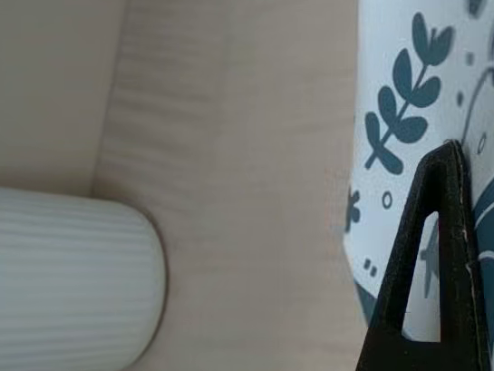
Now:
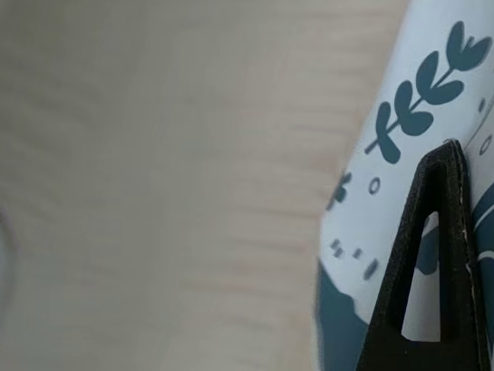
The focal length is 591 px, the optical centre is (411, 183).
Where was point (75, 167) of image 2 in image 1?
[201, 165]
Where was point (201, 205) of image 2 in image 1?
[309, 179]
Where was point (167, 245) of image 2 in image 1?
[287, 222]
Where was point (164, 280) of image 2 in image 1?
[290, 255]
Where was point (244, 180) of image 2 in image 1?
[341, 147]
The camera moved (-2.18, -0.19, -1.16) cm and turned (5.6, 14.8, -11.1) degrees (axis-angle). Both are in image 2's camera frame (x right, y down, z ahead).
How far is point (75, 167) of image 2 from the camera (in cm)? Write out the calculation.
Same point in image 1: (201, 165)
Lens distortion: small
Corrected for the turn = (201, 165) rotated by (-5.6, -14.8, 11.1) degrees = (11, 162)
Shift in x = 11 - 75 = -64 px
Pixels from centre = 11 - 411 = -400 px
Depth = (focal length * move right - pixels from centre * move ahead) / shift = (591 * (-2.18) - (-400) * (-1.16)) / (-64) = (-1288.38 - 464) / (-64) = -1752.38 / (-64) = 27.4 cm
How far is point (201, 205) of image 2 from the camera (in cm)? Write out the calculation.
Same point in image 1: (309, 179)
Lens distortion: small
Corrected for the turn = (309, 179) rotated by (-5.6, -14.8, 11.1) degrees = (138, 202)
Shift in x = 138 - 201 = -63 px
Pixels from centre = 138 - 411 = -273 px
Depth = (focal length * move right - pixels from centre * move ahead) / shift = (591 * (-2.18) - (-273) * (-1.16)) / (-63) = (-1288.38 - 316.68) / (-63) = -1605.06 / (-63) = 25.5 cm
